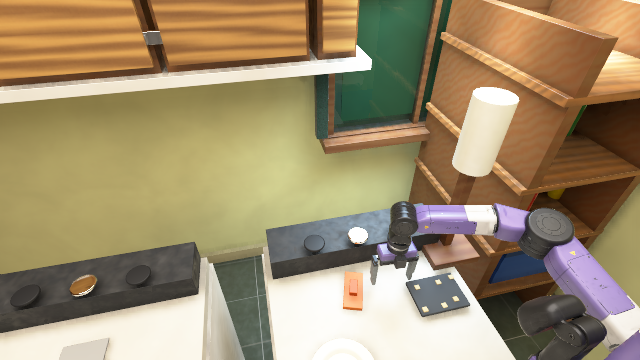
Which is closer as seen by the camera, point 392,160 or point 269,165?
point 269,165

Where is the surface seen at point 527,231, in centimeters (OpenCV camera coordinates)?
(50.5, 12.5, 80.0)

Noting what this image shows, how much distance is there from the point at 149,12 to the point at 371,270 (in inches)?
43.64

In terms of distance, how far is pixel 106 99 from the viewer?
1.496m

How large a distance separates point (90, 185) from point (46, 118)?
0.399 meters

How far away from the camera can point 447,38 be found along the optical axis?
1.516 metres

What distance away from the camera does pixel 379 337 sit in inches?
37.38

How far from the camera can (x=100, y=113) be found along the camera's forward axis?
152.8 cm

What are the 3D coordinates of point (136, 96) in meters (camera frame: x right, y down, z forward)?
(-0.847, -0.385, 1.518)

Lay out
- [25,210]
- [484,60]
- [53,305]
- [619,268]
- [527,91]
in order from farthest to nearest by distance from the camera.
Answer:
[25,210] → [619,268] → [484,60] → [527,91] → [53,305]

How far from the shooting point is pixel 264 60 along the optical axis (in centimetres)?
118.6

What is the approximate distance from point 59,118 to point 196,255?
3.337ft

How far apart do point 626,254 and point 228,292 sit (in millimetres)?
2089

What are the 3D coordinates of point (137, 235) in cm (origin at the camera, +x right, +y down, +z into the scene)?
(-112.0, 34.1, 201.8)

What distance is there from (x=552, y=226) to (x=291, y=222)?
1.660 m

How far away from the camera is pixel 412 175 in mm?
2237

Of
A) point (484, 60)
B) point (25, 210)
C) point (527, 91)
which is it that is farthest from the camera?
point (25, 210)

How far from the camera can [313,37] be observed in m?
1.243

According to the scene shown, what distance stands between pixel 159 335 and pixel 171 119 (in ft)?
3.402

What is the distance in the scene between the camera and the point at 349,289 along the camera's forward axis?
1.043m

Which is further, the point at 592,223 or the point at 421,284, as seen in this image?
the point at 592,223

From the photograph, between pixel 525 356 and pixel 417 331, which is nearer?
pixel 417 331

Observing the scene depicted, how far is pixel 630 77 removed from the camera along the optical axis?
43.68 inches
